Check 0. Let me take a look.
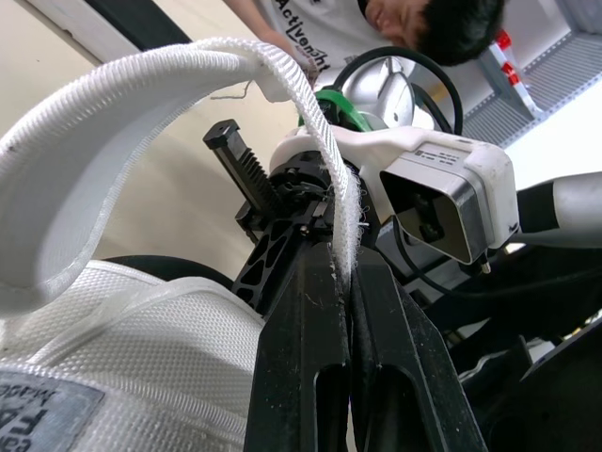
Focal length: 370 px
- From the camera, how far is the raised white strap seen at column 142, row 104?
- roughly 6.8 cm
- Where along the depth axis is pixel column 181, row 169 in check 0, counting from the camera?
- roughly 23.4 cm
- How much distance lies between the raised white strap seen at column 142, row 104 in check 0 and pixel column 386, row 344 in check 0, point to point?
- roughly 6.0 cm
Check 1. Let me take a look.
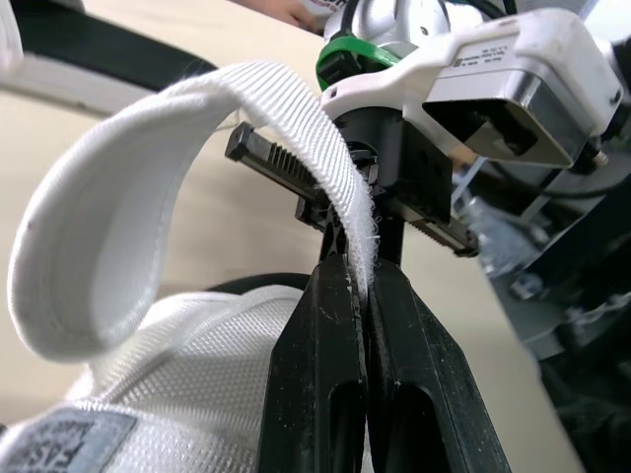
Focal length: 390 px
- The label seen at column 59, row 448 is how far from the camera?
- roughly 7.7 cm
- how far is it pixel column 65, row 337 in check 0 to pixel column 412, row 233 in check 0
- roughly 13.1 cm
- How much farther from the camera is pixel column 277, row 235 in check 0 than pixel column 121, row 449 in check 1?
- 7.9 cm
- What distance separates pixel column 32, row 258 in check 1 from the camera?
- roughly 6.8 cm
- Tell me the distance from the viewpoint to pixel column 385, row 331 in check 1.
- roughly 6.6 cm
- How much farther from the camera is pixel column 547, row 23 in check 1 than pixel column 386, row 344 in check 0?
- 3.8 cm
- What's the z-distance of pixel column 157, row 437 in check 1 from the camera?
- roughly 8.8 cm
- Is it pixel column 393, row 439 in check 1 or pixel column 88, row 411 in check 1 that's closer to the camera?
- pixel column 393, row 439 in check 1
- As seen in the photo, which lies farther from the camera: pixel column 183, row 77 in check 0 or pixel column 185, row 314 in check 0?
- pixel column 185, row 314 in check 0
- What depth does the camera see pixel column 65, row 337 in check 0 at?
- roughly 8.4 cm
